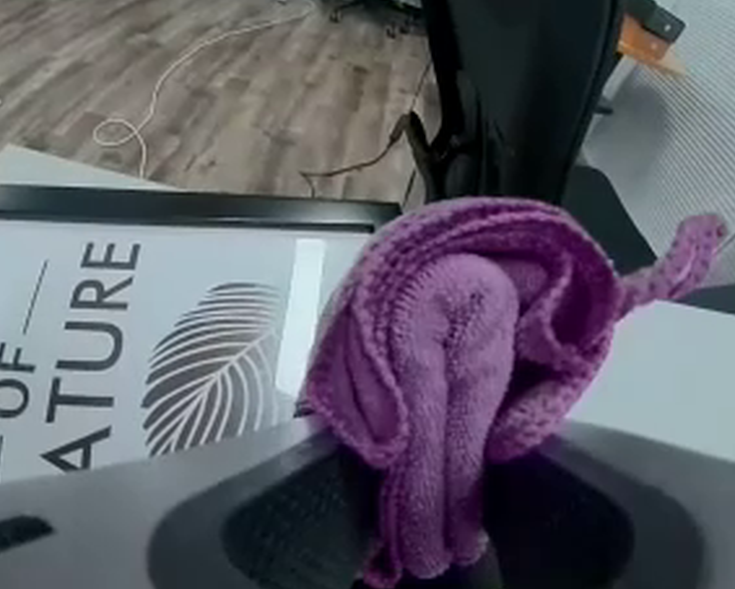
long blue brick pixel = Can't see any long blue brick.
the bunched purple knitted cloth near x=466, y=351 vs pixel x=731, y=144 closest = bunched purple knitted cloth near x=466, y=351
